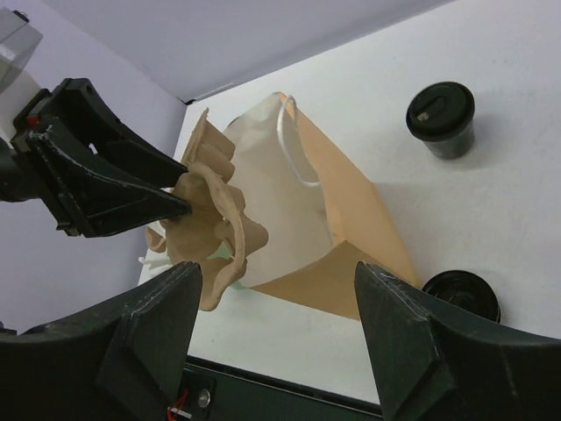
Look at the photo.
Would packing the black lid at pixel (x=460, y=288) away shrink the tally of items right of the gripper in the camera's view?
A: no
B: yes
B

If this photo were flipped left-to-right, would the brown cup carrier be to the left or right of the black lid?
A: left
B: right
B

Would the black lid need a longer hook than the brown cup carrier to pull it in to the camera?
A: yes
B: no
A

